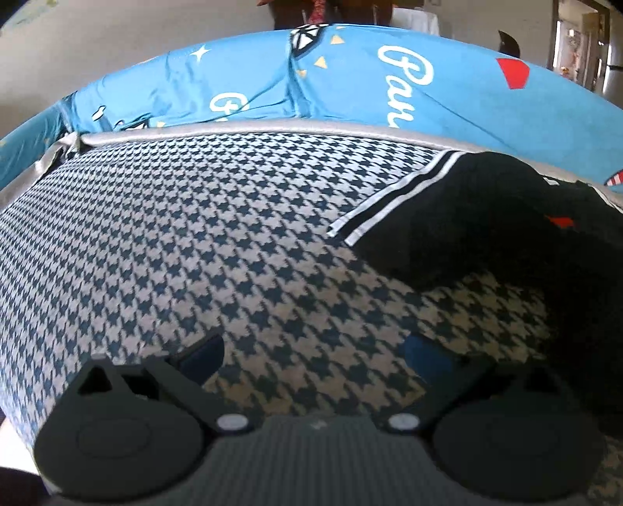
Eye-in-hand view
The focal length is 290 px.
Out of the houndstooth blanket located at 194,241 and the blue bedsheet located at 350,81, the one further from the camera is the blue bedsheet.
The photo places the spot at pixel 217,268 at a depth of 9 inches.
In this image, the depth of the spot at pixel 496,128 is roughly 13 inches.
